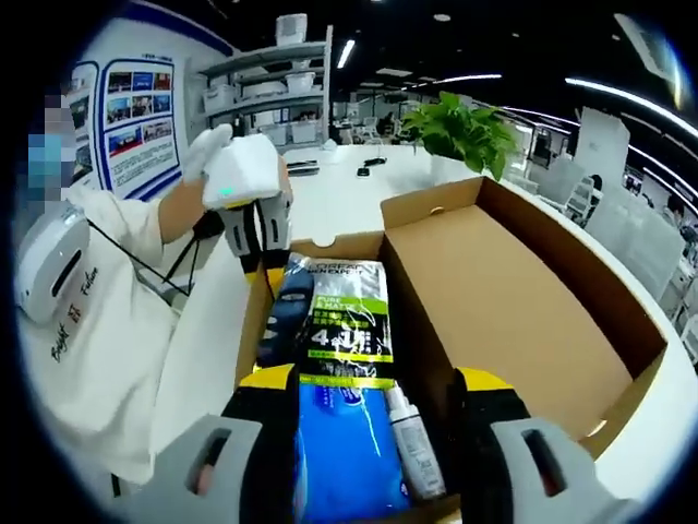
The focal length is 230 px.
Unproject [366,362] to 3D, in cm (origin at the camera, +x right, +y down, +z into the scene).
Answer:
(-0.1, 8.1, 18.1)

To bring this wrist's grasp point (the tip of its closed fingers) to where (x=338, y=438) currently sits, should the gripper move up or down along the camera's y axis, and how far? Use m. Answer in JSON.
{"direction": "down", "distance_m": 0.066}

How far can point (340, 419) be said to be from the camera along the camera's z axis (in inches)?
5.52

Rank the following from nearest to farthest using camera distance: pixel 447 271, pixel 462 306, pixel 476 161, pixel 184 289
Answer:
pixel 462 306, pixel 447 271, pixel 184 289, pixel 476 161

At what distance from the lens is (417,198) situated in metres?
0.272

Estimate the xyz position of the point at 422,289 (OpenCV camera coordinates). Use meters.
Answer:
(0.048, 0.021, 0.202)

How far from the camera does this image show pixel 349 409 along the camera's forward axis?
5.79 inches

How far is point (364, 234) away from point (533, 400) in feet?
0.814

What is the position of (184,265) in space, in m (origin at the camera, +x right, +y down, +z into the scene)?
(-1.683, -0.004, 1.603)

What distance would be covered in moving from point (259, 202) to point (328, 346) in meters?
0.158

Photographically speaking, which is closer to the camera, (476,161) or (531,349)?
(531,349)

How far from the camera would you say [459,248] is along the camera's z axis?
23.1 centimetres

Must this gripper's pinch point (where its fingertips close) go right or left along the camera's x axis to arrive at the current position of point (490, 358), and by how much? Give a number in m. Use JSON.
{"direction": "right", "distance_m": 0.075}

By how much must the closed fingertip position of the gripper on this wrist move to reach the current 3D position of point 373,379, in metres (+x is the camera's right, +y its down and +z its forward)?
(-0.007, 0.036, 0.043)

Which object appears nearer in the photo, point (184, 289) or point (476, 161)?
point (184, 289)

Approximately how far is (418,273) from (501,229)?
0.120 meters

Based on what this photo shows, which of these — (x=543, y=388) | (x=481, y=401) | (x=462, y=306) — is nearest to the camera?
(x=481, y=401)

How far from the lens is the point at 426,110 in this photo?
0.541 m

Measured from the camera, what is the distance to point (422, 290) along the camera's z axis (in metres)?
0.201

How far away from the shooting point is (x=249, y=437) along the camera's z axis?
0.164ft

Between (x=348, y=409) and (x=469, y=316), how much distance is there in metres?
0.119

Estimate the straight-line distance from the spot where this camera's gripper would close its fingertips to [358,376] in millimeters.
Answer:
58

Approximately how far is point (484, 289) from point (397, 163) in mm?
1004

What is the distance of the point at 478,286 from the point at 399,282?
86mm

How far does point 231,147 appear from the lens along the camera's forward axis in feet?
0.494

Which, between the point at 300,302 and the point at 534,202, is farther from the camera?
the point at 534,202

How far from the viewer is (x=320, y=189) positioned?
0.705m
